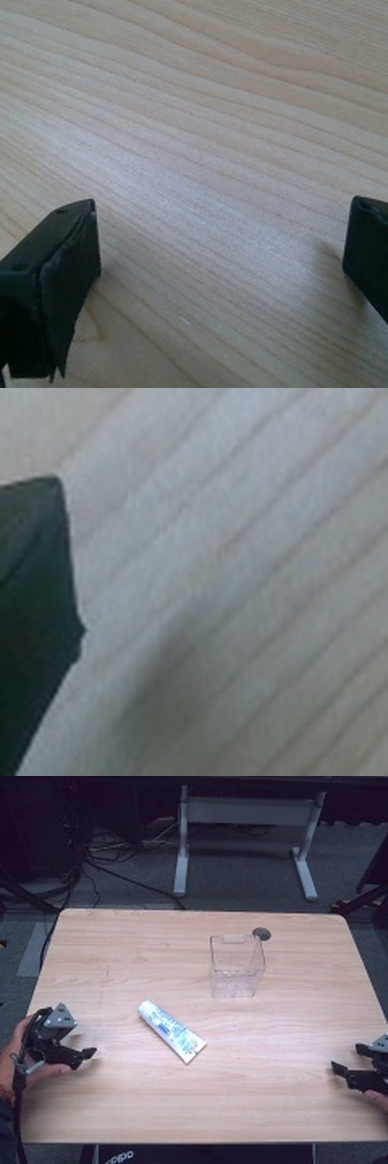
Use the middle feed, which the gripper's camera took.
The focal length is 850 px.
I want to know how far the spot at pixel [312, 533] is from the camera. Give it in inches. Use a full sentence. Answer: Along the camera's viewing axis, the spot at pixel [312, 533] is 4.6 in out.
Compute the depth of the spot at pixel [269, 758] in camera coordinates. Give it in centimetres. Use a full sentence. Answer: Measured from the camera, the spot at pixel [269, 758] is 11.1 cm away.
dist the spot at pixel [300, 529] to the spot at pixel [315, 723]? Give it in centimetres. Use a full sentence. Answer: From the spot at pixel [300, 529] to the spot at pixel [315, 723] it is 2.7 cm.
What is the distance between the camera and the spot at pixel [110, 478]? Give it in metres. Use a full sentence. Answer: The spot at pixel [110, 478] sits 0.126 m from the camera.
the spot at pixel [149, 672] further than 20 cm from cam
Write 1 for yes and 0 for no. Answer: 0
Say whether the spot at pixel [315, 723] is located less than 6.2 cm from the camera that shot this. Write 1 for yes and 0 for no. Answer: 0
